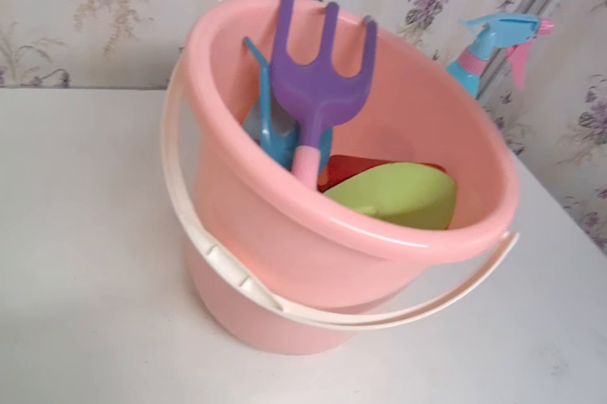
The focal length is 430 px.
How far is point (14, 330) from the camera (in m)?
0.289
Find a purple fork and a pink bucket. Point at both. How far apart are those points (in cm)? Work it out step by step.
Purple fork: at (324, 96), depth ≈ 27.4 cm
Pink bucket: at (316, 255), depth ≈ 21.4 cm
Offset across the image ≈ 9.6 cm
Depth offset = 27.4 − 21.4 = 6.0 cm
Straight-line distance = √(offset across the image² + depth offset²) = √(9.6² + 6.0²) = 11.3 cm
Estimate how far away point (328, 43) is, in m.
0.294
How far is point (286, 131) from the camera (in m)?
0.295
